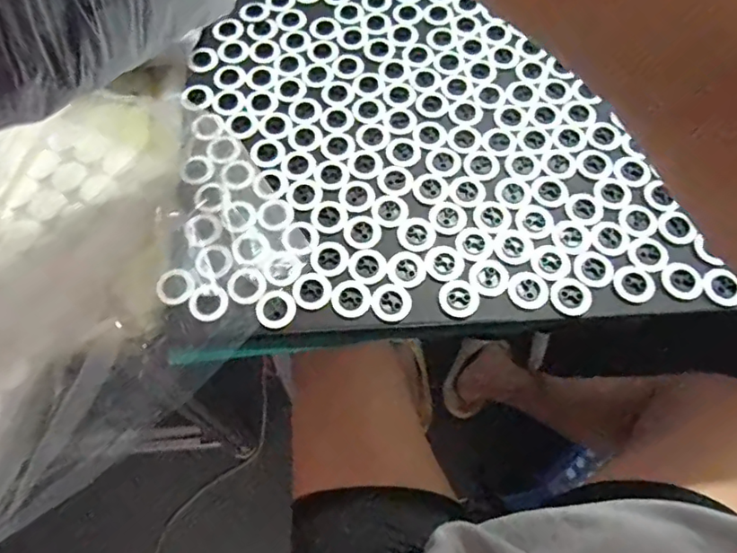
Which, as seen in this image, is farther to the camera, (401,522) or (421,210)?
(401,522)

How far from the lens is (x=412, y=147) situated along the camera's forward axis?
45.4 centimetres

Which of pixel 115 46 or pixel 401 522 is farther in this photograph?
pixel 401 522

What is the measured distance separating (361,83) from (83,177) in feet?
0.813

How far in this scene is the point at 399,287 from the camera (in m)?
0.402

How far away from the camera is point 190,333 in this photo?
14.94 inches

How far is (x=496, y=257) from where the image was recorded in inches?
16.48

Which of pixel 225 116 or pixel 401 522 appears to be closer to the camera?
pixel 225 116

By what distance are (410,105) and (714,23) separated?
0.337m

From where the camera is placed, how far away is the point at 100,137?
1.449ft

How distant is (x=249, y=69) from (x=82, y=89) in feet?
0.875

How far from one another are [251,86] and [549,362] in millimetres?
696

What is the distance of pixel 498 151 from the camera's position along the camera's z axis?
45.7cm

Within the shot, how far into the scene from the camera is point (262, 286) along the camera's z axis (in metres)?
0.393

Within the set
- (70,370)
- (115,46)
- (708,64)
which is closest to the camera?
(708,64)

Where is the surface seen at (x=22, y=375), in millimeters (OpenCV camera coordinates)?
(-237, 68, 357)

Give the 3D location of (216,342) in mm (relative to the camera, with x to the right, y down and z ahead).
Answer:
(-108, 47, 380)

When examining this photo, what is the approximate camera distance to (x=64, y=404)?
355 mm

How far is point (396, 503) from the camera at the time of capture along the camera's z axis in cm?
54.7

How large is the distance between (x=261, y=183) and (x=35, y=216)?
180 mm

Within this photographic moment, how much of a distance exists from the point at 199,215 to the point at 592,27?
321 millimetres

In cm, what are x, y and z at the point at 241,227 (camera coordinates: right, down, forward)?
(-9.7, -3.7, 41.1)

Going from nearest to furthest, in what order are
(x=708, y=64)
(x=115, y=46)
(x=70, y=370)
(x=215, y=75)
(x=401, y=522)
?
(x=708, y=64) < (x=115, y=46) < (x=70, y=370) < (x=215, y=75) < (x=401, y=522)
